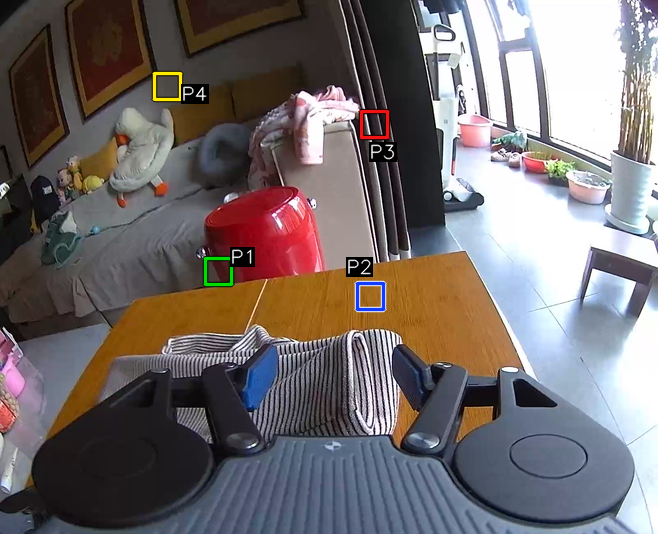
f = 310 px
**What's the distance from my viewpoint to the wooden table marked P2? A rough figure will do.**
approximately 332 mm

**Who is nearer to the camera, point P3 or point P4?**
point P3

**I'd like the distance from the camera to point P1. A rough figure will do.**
approximately 637 mm

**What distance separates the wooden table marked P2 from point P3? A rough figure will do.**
approximately 781 mm

